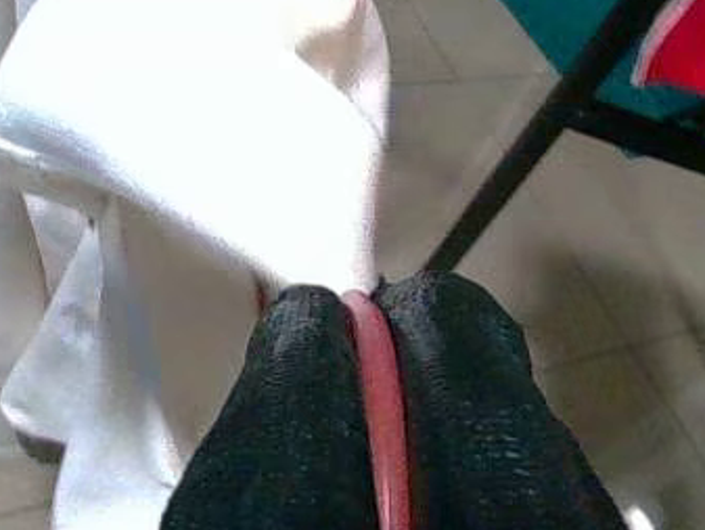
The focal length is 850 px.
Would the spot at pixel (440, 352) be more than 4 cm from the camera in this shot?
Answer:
Yes.
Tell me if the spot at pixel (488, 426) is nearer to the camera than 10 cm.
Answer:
Yes.
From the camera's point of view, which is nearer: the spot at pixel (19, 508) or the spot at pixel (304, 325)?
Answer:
Pretty sure it's the spot at pixel (304, 325).
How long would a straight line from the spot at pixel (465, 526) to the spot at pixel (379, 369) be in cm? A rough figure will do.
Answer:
About 2 cm.
